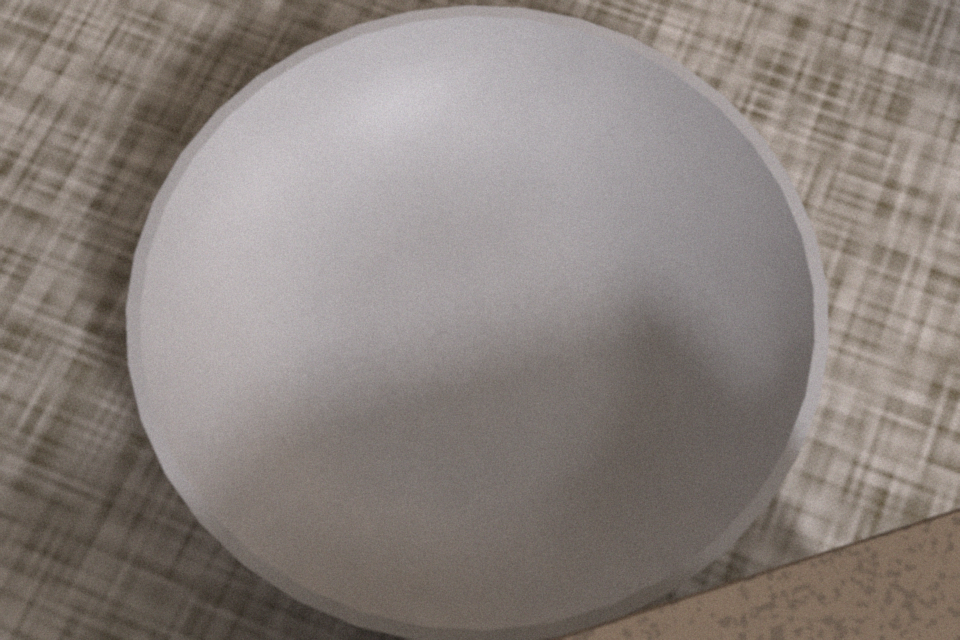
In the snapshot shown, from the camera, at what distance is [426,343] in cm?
38.8

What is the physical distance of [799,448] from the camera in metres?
0.35

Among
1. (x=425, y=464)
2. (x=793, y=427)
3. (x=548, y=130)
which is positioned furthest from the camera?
(x=548, y=130)

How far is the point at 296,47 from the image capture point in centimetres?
42.5

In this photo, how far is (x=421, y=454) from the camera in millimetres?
377

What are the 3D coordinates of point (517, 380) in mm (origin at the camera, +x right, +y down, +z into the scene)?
(8, 14, 384)

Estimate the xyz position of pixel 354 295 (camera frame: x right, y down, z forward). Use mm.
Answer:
(-29, -6, 393)

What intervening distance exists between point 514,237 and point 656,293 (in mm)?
36

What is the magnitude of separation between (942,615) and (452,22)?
186mm

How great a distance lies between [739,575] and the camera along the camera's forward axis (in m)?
0.37

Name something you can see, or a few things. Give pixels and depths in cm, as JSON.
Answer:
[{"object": "bowl", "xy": [477, 324], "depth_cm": 39.0}]

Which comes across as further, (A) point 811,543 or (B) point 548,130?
(B) point 548,130

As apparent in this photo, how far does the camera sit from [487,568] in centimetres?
35.9

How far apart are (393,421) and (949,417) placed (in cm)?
12.5

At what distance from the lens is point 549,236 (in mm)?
399

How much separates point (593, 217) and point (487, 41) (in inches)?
1.89

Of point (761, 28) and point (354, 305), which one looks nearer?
point (354, 305)

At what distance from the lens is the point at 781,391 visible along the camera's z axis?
36.3 cm
